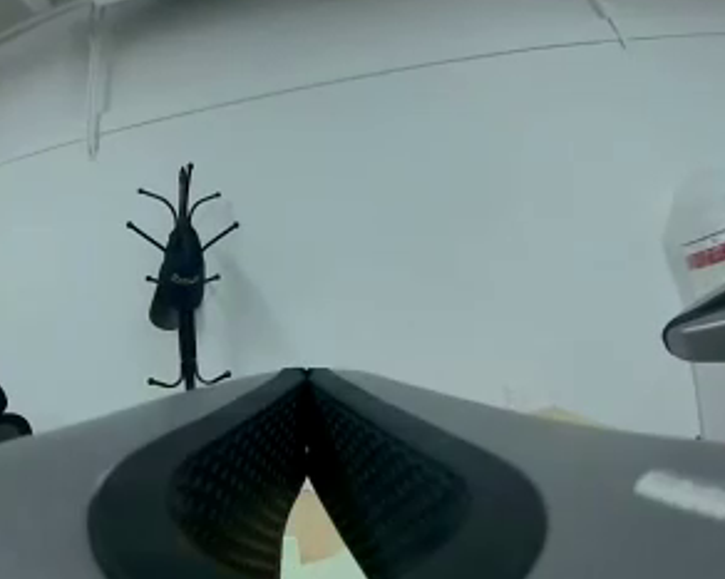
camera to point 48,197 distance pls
Approximately 130 cm

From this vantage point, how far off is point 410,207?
Approximately 131 cm

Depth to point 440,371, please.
Approximately 125 cm

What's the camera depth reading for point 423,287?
Approximately 128 cm

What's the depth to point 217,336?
Approximately 126 cm

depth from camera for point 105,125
Approximately 135 cm

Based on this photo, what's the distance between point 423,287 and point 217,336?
Approximately 72 cm

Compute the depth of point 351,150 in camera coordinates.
Approximately 133 cm

